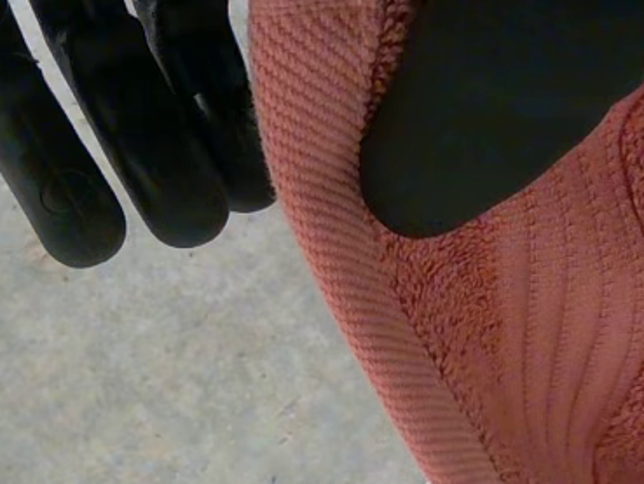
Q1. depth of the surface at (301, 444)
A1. 65.7 cm

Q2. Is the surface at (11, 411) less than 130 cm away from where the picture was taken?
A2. yes

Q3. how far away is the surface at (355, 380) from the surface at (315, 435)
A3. 6.7 cm

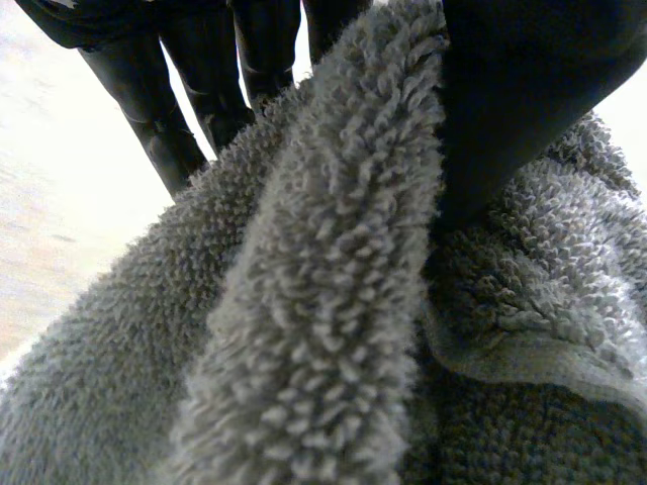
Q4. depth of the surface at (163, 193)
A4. 65.3 cm

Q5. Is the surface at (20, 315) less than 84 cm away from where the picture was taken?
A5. yes

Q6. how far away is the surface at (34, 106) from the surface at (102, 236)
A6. 27.8 cm

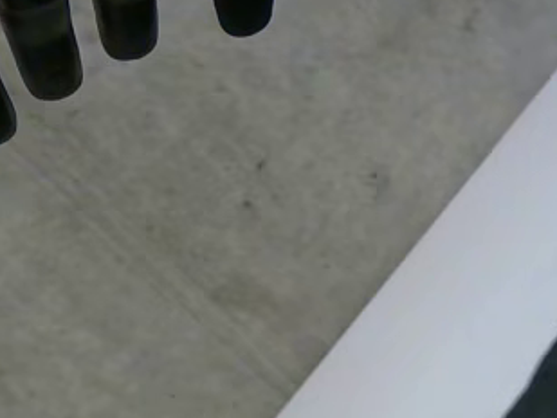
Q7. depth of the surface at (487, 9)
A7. 78.9 cm

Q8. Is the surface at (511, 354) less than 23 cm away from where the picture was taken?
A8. no

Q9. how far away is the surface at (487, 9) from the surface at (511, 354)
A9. 49.2 cm

